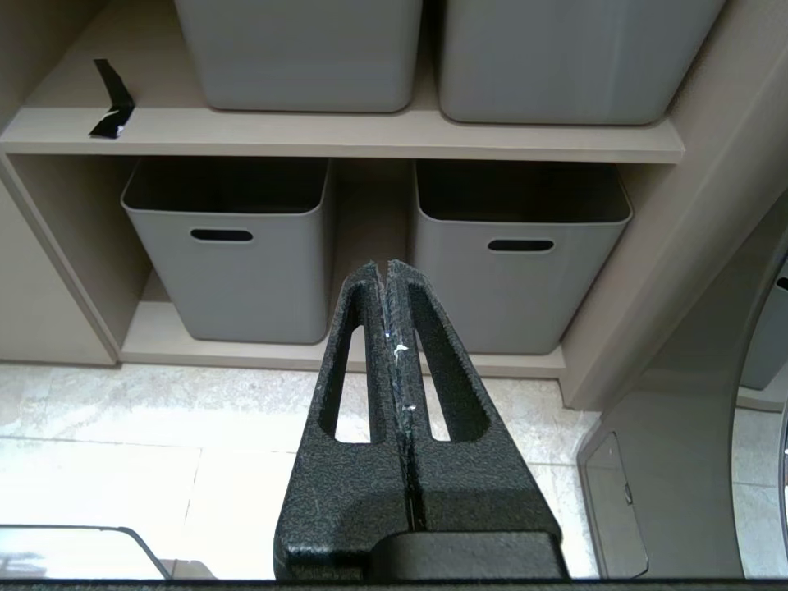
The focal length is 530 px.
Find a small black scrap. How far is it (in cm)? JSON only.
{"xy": [117, 110], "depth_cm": 62.1}
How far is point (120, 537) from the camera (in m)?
0.551
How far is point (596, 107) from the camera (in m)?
0.563
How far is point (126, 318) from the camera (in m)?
0.927
